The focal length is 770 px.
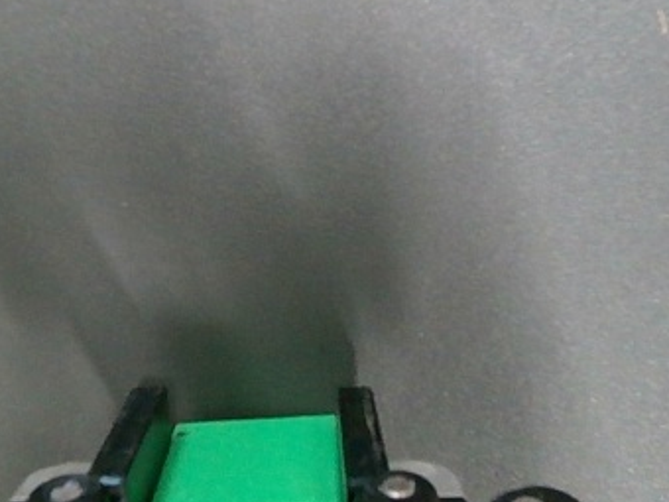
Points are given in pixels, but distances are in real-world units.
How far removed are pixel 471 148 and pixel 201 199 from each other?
0.06 metres

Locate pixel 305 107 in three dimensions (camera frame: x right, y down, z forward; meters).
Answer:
(-0.006, -0.029, 0.150)

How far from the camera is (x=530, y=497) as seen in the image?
116mm

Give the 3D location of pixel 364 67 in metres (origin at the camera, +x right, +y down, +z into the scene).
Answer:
(0.006, -0.036, 0.148)

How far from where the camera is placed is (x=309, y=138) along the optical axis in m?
0.15

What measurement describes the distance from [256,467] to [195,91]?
0.07 metres

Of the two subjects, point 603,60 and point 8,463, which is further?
point 8,463

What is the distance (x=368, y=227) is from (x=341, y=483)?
0.160 ft

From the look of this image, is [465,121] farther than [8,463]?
No

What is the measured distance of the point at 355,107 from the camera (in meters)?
0.15

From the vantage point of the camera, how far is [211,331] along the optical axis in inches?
6.37

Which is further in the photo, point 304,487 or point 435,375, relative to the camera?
point 435,375

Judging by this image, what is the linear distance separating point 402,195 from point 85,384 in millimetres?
79

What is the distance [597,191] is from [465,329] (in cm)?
3.8

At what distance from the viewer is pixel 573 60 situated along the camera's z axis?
146 millimetres

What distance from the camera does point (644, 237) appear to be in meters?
0.15

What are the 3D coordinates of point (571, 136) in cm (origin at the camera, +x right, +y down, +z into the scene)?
(4.6, -2.3, 15.0)

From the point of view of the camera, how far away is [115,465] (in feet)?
0.43

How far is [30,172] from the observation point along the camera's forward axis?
15.4 cm

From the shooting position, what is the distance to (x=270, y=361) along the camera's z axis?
163 mm
